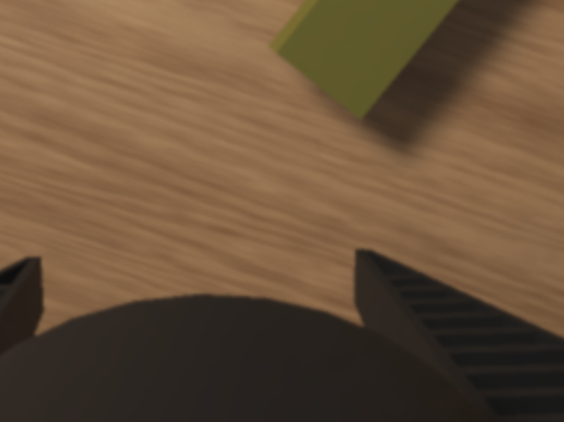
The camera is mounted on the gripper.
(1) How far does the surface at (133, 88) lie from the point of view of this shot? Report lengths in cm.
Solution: 24.6cm.
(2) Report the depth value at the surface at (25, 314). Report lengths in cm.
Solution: 14.7cm.
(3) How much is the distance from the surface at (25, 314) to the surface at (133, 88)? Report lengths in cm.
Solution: 11.7cm.
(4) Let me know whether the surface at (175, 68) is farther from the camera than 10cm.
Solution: Yes.
